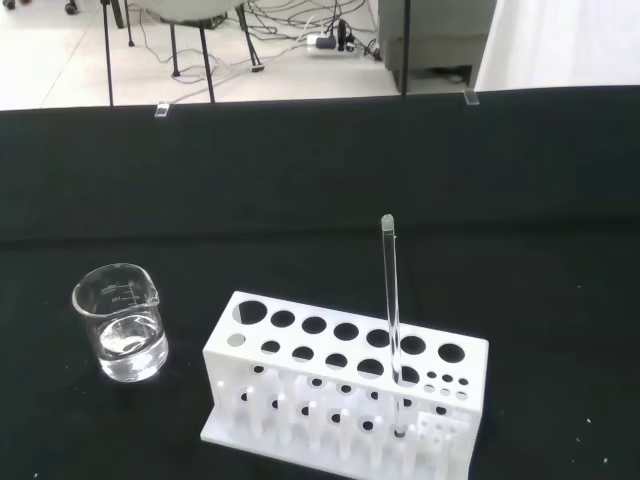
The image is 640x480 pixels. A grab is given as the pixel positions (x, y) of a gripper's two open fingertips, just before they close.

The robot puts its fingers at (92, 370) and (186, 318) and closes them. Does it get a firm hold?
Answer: No

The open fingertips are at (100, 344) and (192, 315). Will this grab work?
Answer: No

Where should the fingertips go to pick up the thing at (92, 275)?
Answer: [[69, 328], [167, 293]]

